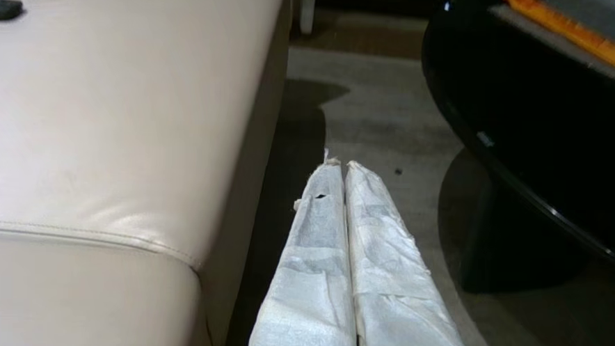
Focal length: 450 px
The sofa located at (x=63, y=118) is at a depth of 51.8 cm.
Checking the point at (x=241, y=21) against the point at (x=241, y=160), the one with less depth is the point at (x=241, y=160).
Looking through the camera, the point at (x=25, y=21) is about 66.9 cm away.
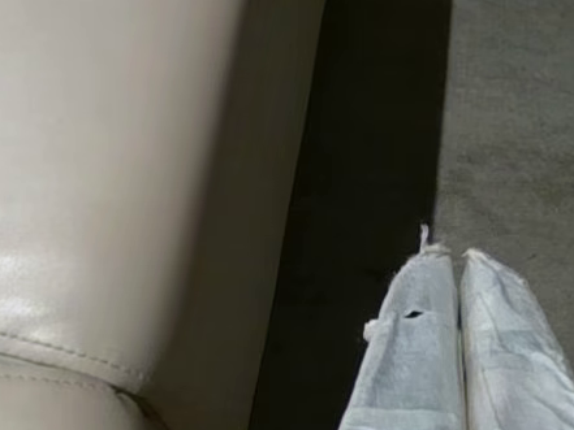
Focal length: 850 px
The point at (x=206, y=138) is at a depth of 37.4 cm.
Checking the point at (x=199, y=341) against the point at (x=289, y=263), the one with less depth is the point at (x=199, y=341).
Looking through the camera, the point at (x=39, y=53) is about 38.1 cm away.
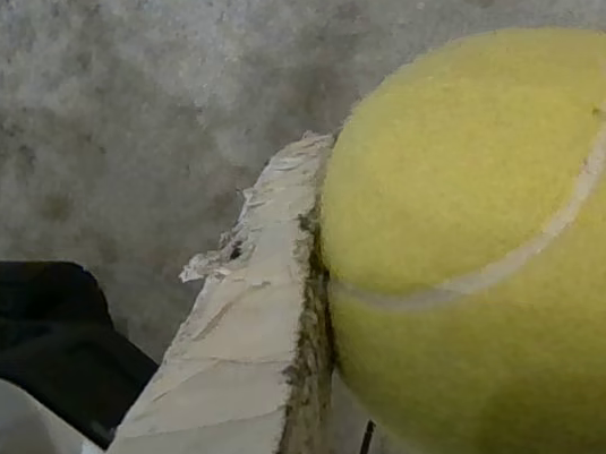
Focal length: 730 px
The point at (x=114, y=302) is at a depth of 62.4 cm.
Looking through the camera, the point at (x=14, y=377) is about 35.3 cm away.
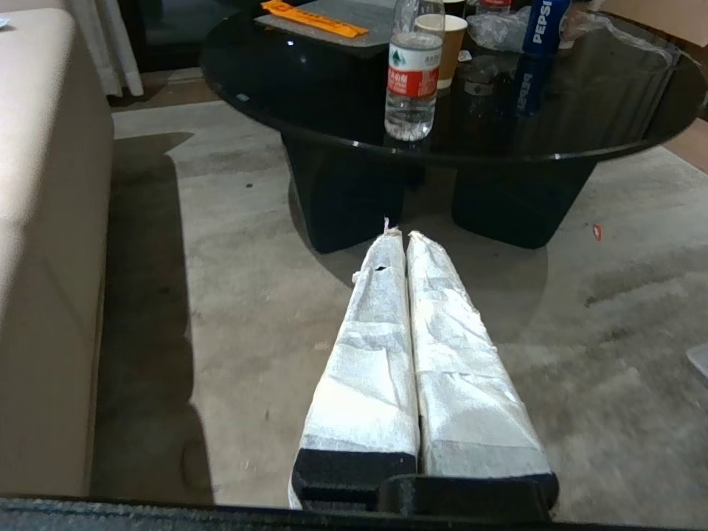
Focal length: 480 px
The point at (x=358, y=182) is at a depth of 101.5 cm.
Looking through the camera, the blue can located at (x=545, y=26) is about 87.0 cm away.
